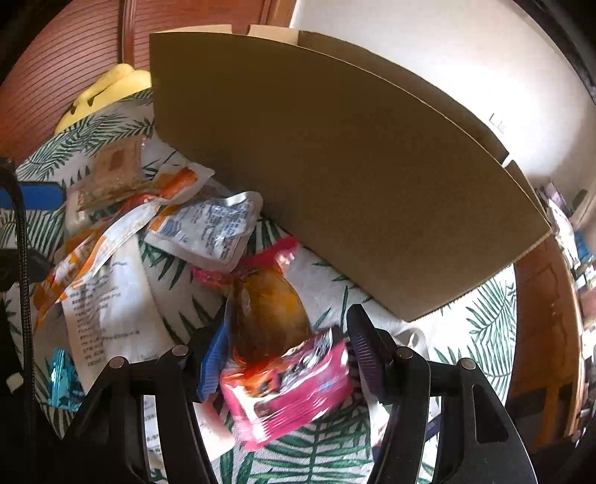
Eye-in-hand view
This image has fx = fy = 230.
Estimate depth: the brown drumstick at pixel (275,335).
3.9 inches
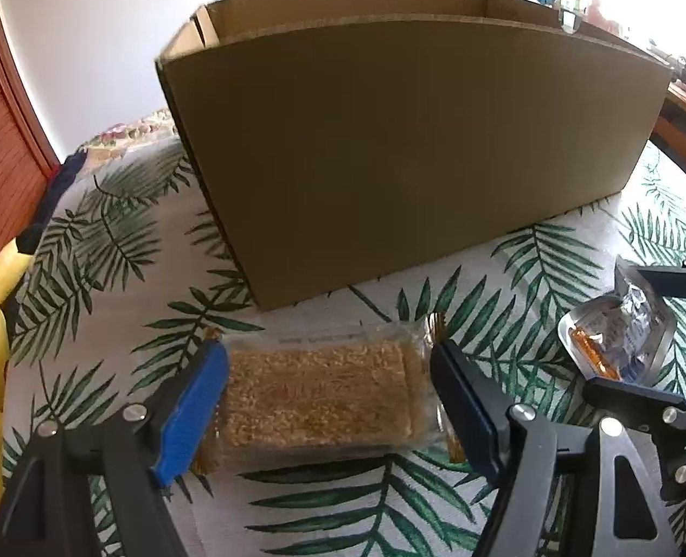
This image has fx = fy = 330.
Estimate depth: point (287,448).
4.2 inches
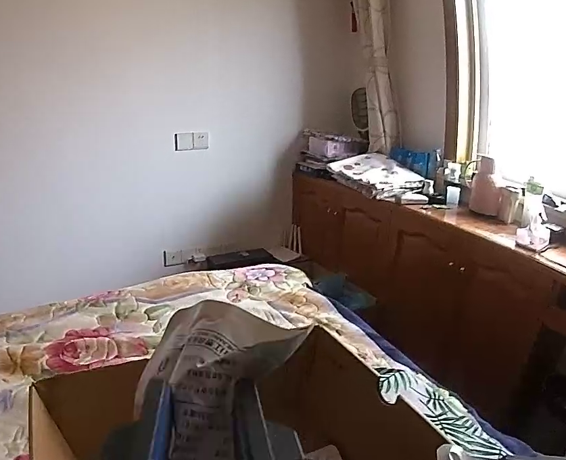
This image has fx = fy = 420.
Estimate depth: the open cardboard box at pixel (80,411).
12.9 inches
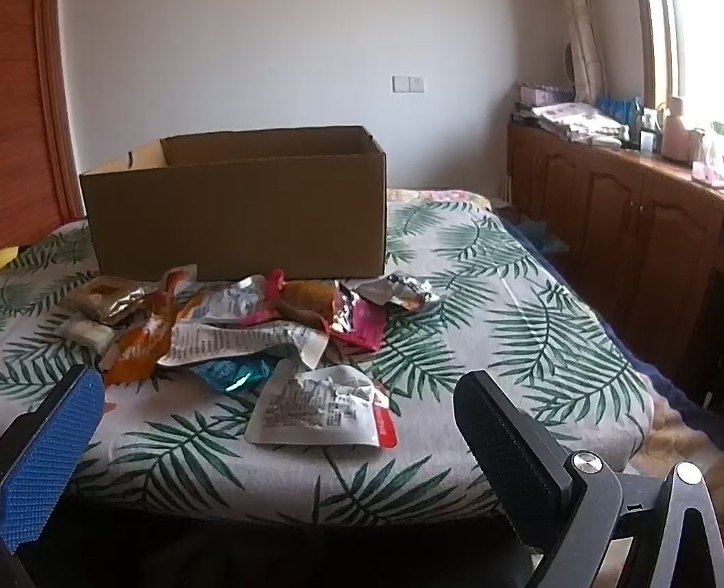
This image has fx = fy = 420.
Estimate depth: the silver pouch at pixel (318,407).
9.4 inches
